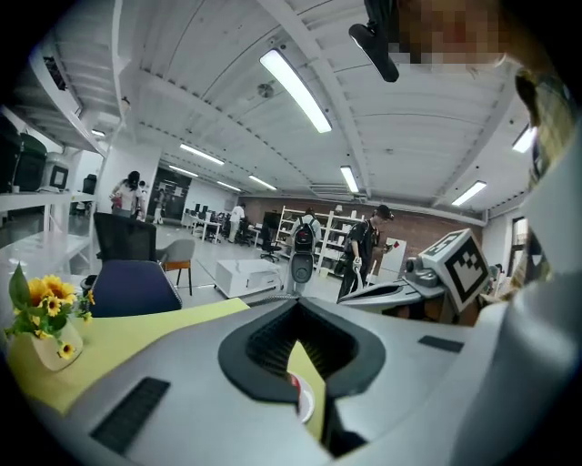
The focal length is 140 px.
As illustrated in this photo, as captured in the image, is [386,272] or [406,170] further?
[386,272]

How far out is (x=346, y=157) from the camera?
2.636 metres

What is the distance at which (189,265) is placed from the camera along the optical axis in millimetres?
1409

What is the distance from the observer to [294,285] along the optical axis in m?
2.211

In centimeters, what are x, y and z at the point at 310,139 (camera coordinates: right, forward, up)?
(32.0, 238.7, 179.5)

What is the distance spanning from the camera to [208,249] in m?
3.675

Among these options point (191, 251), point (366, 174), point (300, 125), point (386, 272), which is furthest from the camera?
point (386, 272)

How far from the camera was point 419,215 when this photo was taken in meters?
3.403

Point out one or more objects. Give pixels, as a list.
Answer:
- plate (307,402)

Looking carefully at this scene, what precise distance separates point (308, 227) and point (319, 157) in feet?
6.156

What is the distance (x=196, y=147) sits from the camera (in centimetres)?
327.4

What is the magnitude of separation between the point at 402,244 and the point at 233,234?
5933 millimetres

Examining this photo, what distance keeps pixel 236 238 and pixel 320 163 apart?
13.740ft

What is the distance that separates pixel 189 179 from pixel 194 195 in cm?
73.7

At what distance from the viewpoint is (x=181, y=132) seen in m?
2.451

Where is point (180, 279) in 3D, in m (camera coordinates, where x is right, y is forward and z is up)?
(-1.804, 1.760, -0.768)

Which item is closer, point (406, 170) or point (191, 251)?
point (191, 251)

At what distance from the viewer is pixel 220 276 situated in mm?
1794
